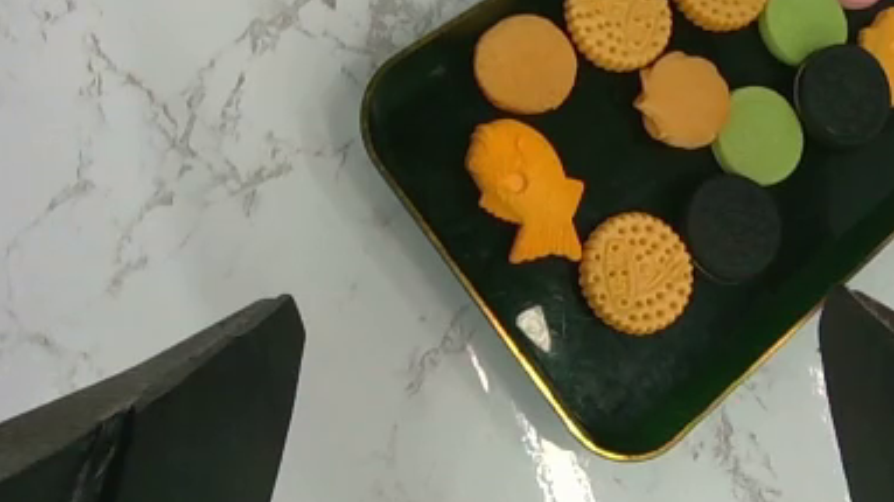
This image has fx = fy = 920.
- Which lateral direction should the black tray at column 629, row 395 be displaced in so that it is horizontally centred in the frame, the camera remaining stationary?
- Left
- Which object has the larger distance to the gripper's fingertips, the black round cookie at column 731, row 222 or the orange fish cookie at column 514, row 164?
- The black round cookie
- In image coordinates, must the black round cookie at column 731, row 222 move up or down to reach the black tray at column 629, row 395?
- Down
- Would 8 inches of travel straight ahead put the fingertips further forward than the black tray at column 629, row 395?
- Yep
